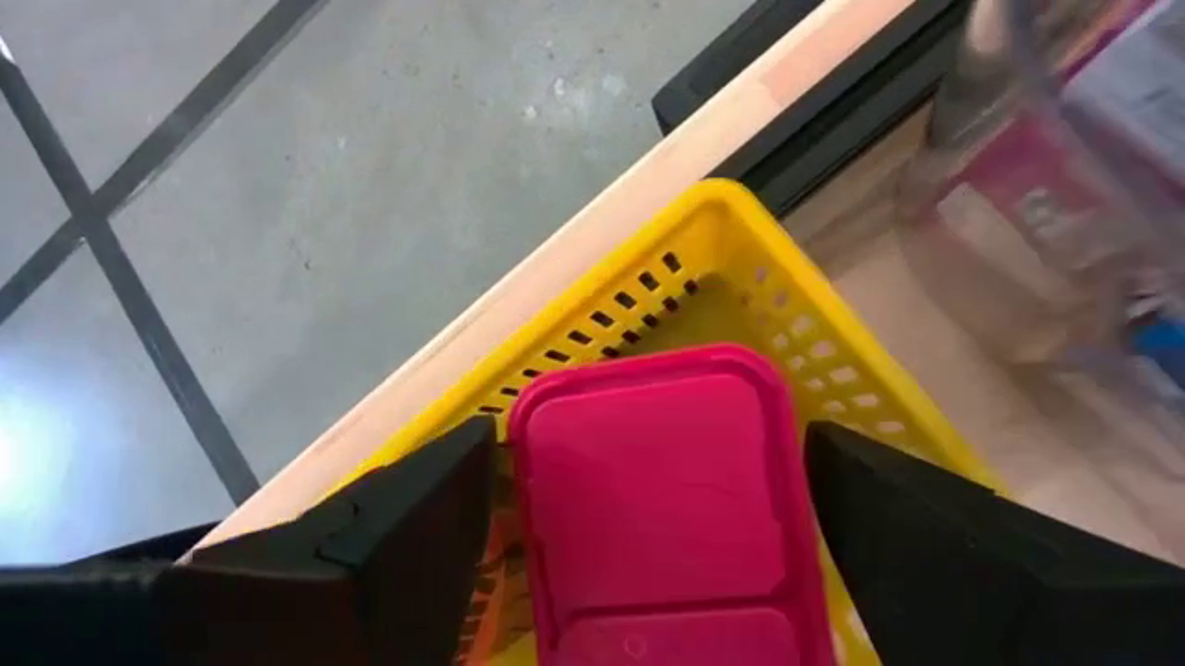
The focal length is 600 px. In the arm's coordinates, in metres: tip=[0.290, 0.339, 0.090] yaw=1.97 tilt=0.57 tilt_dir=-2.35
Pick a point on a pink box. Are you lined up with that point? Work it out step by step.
Pink box: at (663, 481)
Spot straight below the gripper: (653, 443)
Error right in the image: about 0.005 m
Error up in the image: about -0.006 m
Image right, in the arm's axes = (cos(yaw), sin(yaw)) = (cos(1.97), sin(1.97)) = (-0.389, 0.921)
Image up, in the arm's axes = (-sin(yaw), cos(yaw)) = (-0.921, -0.389)
Move = error right * image right + error up * image up = 0.005 * (-0.389, 0.921) + (-0.006) * (-0.921, -0.389) = (0.004, 0.007) m
Target = tip + move = (0.290, 0.339) + (0.004, 0.007) = (0.294, 0.346) m
Distance to move = sqrt(0.004^2 + 0.007^2) = 0.008 m
Lined up (within 0.02 m)? 0.008 < 0.02, so yes
